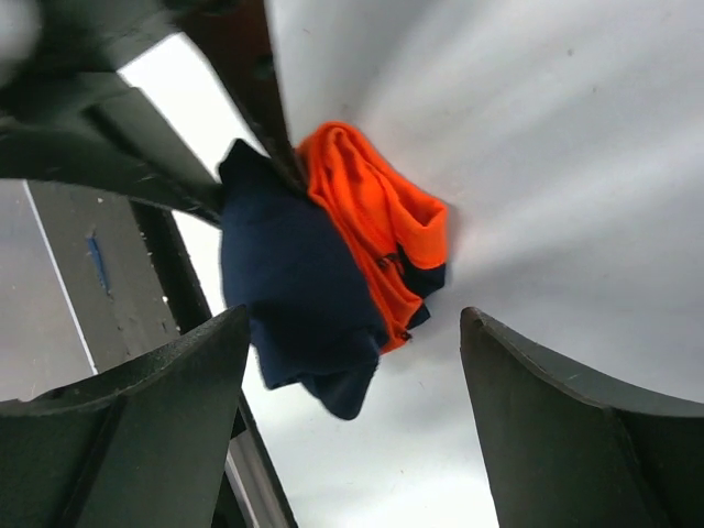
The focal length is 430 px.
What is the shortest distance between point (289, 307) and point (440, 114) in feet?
0.30

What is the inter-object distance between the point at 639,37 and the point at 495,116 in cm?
4.6

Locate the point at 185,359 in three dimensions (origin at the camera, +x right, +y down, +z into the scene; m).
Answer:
(-0.039, 0.022, 0.097)

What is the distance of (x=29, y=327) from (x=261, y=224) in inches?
14.80

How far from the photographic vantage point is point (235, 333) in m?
0.13

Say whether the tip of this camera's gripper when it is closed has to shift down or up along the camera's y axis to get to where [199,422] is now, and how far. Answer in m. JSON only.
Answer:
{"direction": "down", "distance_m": 0.022}

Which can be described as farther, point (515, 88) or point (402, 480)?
point (402, 480)

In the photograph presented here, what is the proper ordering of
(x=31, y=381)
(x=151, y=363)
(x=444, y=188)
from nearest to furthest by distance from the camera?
(x=151, y=363)
(x=444, y=188)
(x=31, y=381)

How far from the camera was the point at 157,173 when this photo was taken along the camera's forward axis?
13.5cm

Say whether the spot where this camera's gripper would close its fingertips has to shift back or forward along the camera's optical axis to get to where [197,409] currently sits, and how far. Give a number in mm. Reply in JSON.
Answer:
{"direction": "back", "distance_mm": 47}

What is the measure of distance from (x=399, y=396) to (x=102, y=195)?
24.5 centimetres

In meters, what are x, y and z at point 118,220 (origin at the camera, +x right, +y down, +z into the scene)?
(-0.163, -0.027, 0.293)

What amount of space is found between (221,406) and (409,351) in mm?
94

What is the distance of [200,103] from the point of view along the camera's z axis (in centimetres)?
23.5

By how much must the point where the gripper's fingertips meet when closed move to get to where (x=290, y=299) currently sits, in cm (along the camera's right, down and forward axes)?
(-2.2, -0.3, 0.1)

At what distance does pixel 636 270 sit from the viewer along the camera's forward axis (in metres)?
0.14

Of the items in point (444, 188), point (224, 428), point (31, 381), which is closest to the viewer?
point (224, 428)

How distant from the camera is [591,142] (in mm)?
140

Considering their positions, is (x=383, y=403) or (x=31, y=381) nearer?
(x=383, y=403)

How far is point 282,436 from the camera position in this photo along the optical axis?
0.804ft

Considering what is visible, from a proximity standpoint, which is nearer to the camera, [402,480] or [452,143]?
[452,143]

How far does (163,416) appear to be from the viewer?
0.09 metres

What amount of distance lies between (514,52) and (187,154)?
0.13m

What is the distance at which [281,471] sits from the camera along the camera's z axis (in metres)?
0.25

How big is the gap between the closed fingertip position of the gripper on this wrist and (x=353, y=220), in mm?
42

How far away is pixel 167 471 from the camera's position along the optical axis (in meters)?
0.09

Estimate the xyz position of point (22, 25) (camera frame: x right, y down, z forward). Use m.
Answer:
(-0.065, -0.045, 0.084)
